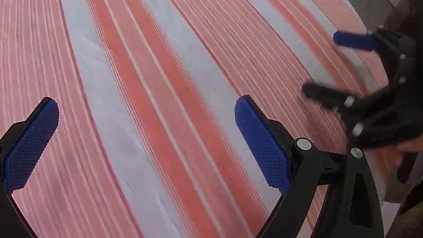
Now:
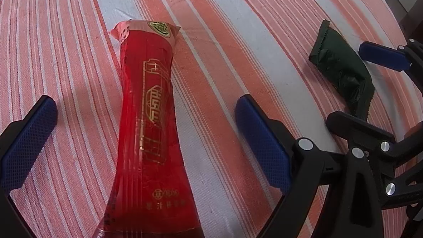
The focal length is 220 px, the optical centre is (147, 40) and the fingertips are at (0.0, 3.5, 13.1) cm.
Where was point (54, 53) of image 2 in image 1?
[36, 69]
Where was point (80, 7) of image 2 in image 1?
[54, 34]
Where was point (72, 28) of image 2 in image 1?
[48, 51]
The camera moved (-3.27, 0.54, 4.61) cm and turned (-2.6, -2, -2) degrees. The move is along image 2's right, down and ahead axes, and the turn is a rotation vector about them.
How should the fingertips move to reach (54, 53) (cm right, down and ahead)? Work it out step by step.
Match in image 1: (36, 69)
Lens distortion: too large to triangulate
Depth by eye: about 13.2 cm
Right of the camera: about -5.9 cm
Down from the camera: about 0.8 cm
From the fingertips = (right, down, depth) - fingertips = (-5.9, 0.8, 13.2) - (0.0, 3.5, 13.1) = (-5.9, -2.7, 0.1) cm
Would the fingertips close on that exact spot? no
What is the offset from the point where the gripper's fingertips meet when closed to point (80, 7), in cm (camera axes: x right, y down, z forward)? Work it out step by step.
Match in image 1: (54, 34)
Lens distortion: too large to triangulate
Depth by eye: about 15.5 cm
Right of the camera: about -4.9 cm
Down from the camera: about -2.4 cm
From the fingertips = (right, down, depth) - fingertips = (-4.9, -2.4, 15.5) - (0.0, 3.5, 13.1) = (-4.9, -5.9, 2.4) cm
Would the fingertips close on that exact spot? no
